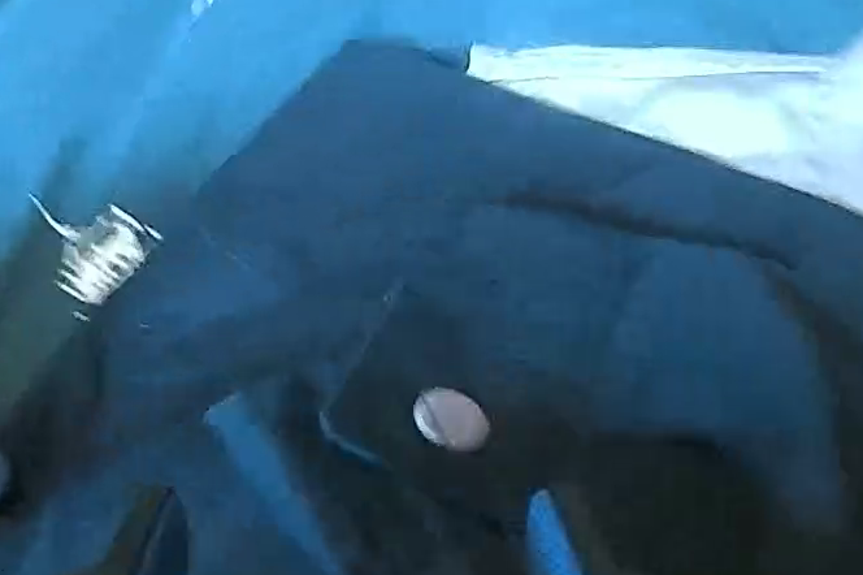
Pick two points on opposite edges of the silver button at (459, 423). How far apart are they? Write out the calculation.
True size ≈ 2.0 cm
Edges: (414, 402), (488, 438)
Size in the image = √((488 - 414)² + (438 - 402)²) = 82 px
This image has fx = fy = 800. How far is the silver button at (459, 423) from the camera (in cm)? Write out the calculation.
Distance from the camera = focal length · true size / size in the image = 800 · 2.0 / 82 = 19.5 cm
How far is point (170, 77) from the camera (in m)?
0.353
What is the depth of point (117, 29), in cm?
39.8
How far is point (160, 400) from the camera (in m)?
0.232
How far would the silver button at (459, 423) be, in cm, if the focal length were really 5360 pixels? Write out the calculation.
Distance from the camera = focal length · true size / size in the image = 5360 · 2.0 / 82 = 130.7 cm
